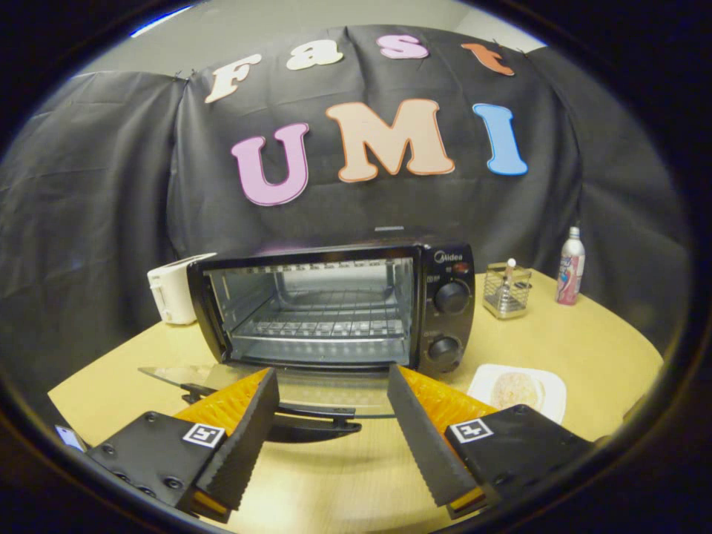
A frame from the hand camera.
> Distance of pixel (299,450) from the lens?
6.9 inches
> Which object has the greater depth, pixel (239,210) or pixel (408,343)?
pixel (239,210)
> Depth estimate for pixel (144,243), please.
25.2 inches
> Which is nearer to the camera, would you say: pixel (487,297) or pixel (345,402)?
pixel (345,402)
